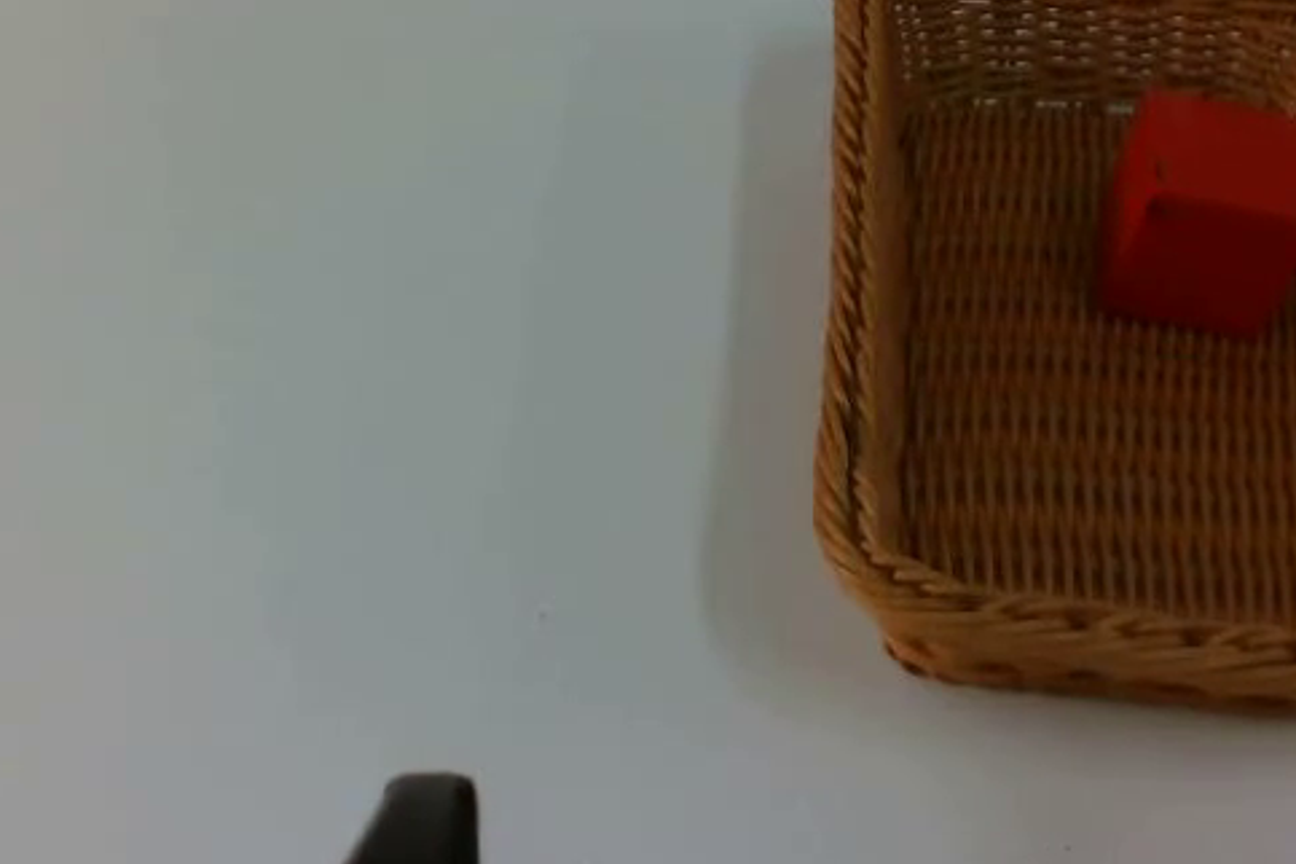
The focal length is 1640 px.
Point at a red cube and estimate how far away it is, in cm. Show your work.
Location: (1214, 199)
Opposite edges: (1192, 325), (1231, 103)
Size in pixels = sqrt((1231 - 1192)**2 + (325 - 103)**2) = 225 px
Real size ~ 6.9 cm
Depth = focal length * real size / size in pixels = 1640 * 6.9 / 225 = 50.3 cm
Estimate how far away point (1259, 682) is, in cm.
39.2
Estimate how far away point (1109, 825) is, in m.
0.43
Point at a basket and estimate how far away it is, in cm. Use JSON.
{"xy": [1077, 497], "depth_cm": 48.5}
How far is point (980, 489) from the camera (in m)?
0.49
